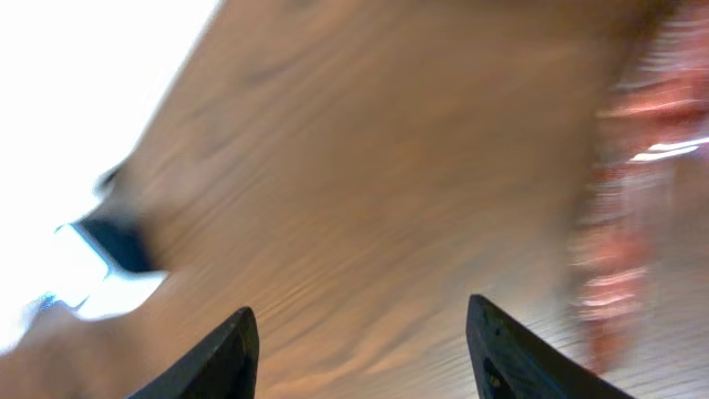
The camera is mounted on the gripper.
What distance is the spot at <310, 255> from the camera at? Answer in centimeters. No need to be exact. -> 29
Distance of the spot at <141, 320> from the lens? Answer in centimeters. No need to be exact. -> 47
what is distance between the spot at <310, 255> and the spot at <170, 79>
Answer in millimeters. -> 231
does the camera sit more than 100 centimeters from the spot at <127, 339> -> no
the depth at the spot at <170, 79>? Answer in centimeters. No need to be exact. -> 35
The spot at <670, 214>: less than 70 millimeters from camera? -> no
